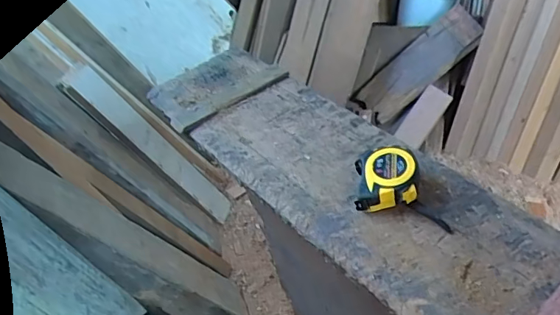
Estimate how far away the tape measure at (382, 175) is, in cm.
53.9
